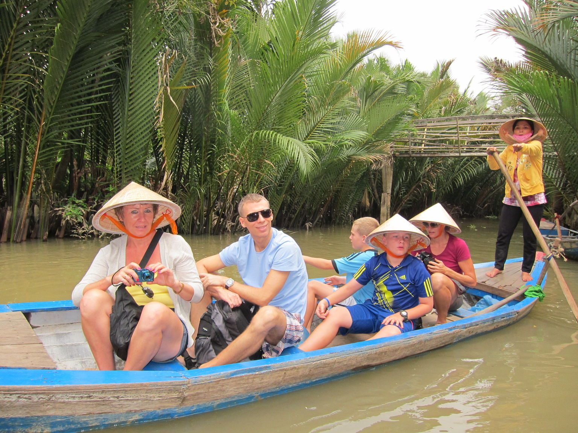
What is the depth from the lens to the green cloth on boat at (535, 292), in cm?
490.2
